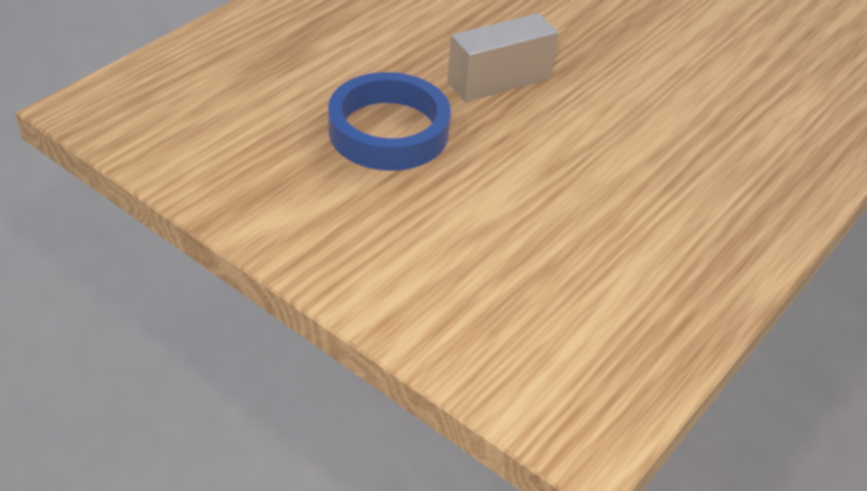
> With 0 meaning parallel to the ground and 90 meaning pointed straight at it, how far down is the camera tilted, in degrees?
44
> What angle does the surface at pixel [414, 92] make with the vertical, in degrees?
0
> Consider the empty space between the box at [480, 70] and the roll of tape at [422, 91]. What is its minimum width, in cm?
2.7
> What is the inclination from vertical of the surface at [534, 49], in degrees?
0
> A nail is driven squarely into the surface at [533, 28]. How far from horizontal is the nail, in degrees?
90
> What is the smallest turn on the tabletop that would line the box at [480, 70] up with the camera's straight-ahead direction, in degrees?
59
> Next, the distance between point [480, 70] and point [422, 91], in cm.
5.2
